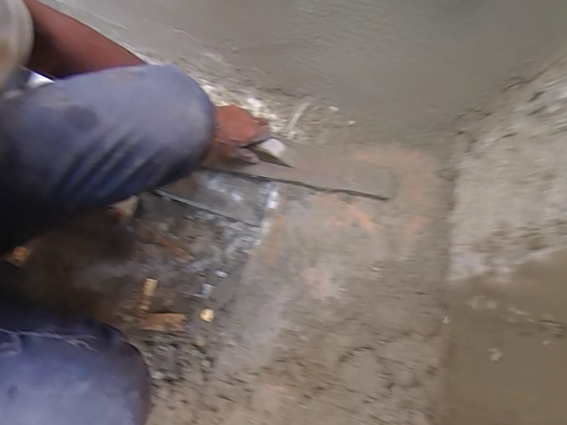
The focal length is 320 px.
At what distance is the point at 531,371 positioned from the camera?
36.7 cm

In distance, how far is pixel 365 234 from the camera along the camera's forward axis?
635 mm

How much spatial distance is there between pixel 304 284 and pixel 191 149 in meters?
0.35

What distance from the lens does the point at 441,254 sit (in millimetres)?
612

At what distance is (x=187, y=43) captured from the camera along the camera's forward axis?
2.215 ft

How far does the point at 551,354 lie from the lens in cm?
34.9

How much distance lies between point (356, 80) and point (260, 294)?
469 mm

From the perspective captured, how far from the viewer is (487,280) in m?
0.47

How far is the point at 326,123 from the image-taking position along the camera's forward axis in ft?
2.32

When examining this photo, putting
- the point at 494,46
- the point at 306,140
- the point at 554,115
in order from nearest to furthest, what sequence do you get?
the point at 554,115
the point at 494,46
the point at 306,140

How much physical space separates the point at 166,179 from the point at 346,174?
377 mm

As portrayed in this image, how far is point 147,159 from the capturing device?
0.34m

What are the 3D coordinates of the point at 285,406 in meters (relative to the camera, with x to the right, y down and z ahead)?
(0.003, 0.321, 0.525)

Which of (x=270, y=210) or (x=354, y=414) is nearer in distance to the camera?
(x=354, y=414)

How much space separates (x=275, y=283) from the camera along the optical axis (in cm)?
59.1

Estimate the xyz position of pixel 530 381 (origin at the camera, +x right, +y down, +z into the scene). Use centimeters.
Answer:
(28.3, 19.4, 36.4)

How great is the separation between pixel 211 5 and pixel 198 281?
0.53 m

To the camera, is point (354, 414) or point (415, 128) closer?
point (354, 414)

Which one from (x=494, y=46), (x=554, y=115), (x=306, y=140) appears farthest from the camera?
(x=306, y=140)

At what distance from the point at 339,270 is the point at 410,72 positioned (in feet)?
1.33

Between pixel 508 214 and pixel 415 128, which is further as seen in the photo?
pixel 415 128

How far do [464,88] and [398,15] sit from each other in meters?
0.22

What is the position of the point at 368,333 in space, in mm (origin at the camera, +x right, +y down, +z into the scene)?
(144, 205, 540)
